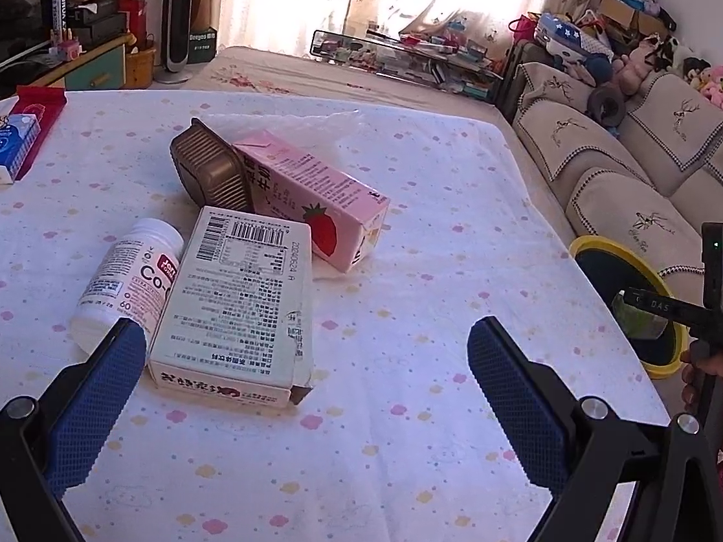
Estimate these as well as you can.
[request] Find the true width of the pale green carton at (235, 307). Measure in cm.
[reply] approx. 7.8 cm
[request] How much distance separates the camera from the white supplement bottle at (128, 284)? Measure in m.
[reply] approx. 0.184 m
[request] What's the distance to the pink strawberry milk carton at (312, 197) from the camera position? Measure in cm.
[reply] approx. 26.1 cm
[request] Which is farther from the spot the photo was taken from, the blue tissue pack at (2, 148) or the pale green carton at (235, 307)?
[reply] the blue tissue pack
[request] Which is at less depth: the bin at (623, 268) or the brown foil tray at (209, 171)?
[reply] the brown foil tray
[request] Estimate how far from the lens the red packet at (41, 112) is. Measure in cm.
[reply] approx. 34.9 cm
